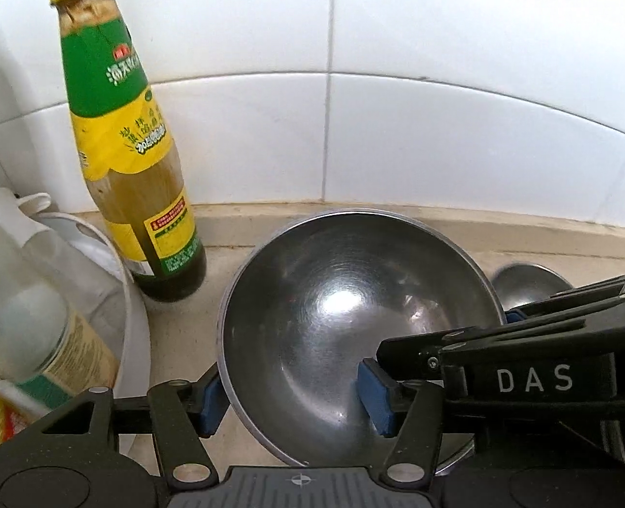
Is the gap between the camera and the white basin smaller than 40 cm?
Yes.

How far from the camera would you say the tall sauce bottle is, in centimeters?
19.0 cm.

Where in the image can you see a steel bowl?
column 350, row 322

